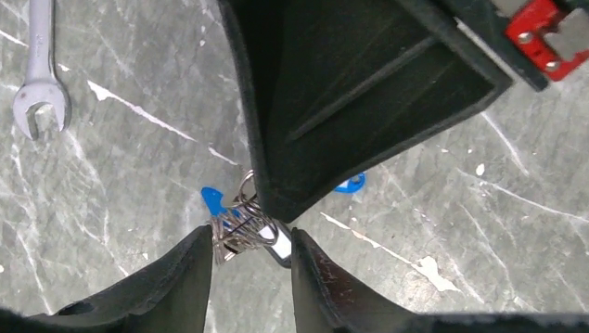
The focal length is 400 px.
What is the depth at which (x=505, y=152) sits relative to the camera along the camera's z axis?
296 mm

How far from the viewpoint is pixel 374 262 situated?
30.2cm

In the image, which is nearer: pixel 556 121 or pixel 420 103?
pixel 420 103

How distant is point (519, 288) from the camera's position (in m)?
0.30

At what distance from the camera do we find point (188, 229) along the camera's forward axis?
12.25 inches

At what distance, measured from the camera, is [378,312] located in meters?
0.07

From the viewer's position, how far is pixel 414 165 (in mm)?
300

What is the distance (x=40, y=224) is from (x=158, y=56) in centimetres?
17.2

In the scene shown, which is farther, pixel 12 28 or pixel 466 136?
pixel 12 28

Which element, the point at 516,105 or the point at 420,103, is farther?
the point at 516,105

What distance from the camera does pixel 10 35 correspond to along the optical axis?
12.58 inches

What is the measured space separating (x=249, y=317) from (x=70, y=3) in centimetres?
29.0

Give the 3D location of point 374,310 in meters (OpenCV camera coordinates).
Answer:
(0.015, 0.027, 0.075)

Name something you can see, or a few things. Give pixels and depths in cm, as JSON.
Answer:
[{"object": "silver wrench", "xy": [44, 46], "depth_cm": 31.1}]

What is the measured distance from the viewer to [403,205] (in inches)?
11.85

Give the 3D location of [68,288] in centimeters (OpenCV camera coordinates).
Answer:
(-19.0, 10.3, 31.8)

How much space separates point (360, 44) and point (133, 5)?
27.8 cm

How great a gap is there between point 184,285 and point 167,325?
0.053 feet
